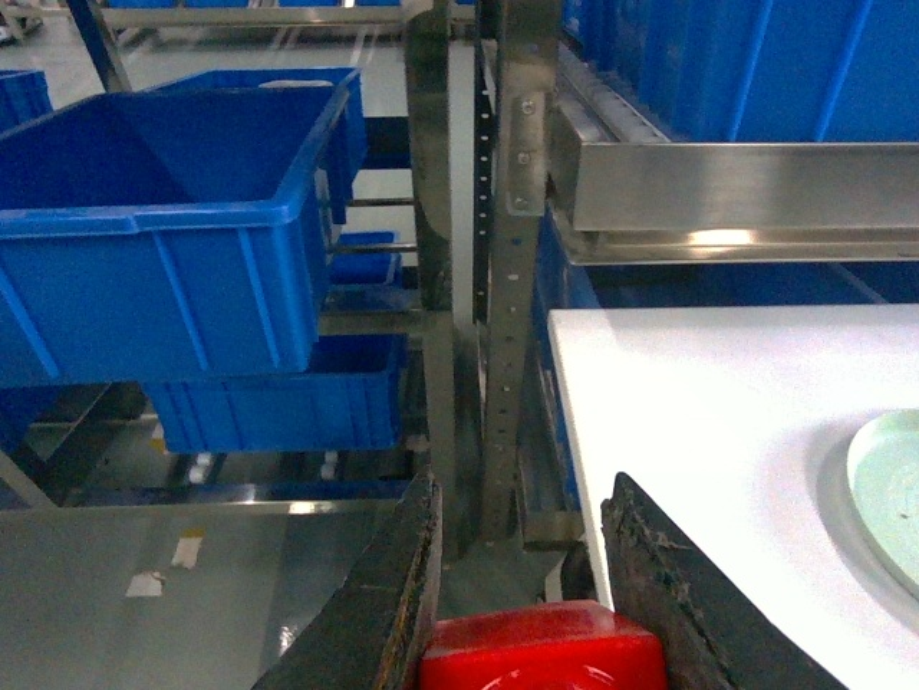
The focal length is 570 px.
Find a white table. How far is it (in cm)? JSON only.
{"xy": [718, 417], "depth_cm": 47.6}
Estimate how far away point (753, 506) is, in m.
0.412
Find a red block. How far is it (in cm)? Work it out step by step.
Pixel: (544, 651)
Edge pixels: (428, 644), (661, 644)
Apparent size = 661 - 428 = 233 px
Real size: about 3.1 cm
Distance = focal length * real size / apparent size = 570 * 3.1 / 233 = 7.6 cm
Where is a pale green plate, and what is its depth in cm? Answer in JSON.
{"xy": [890, 496], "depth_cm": 41.3}
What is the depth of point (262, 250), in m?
0.462
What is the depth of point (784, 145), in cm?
41.6
